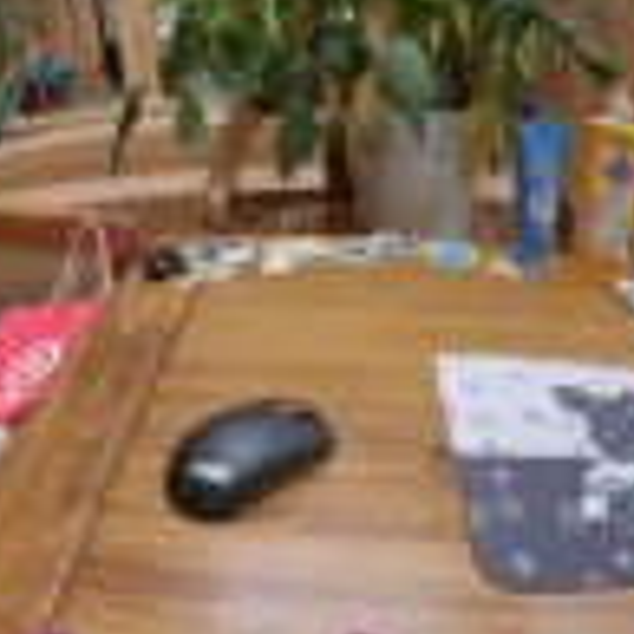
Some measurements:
> What's the z-distance of point (x=62, y=493) from the camera in m? Leave out the unit.
0.29
> From the camera, how far is point (x=88, y=441) in m? Leave out the unit.
0.33
> Which sits closer to the camera, point (x=526, y=441) or point (x=539, y=225), in this frame?
point (x=526, y=441)
> Compute the depth of point (x=212, y=382) in camera coordinates. [m] Leave out the unit.
0.39
> Please determine how far apart point (x=539, y=225) and point (x=88, y=441) are. [m] Leave out the unit.
0.49
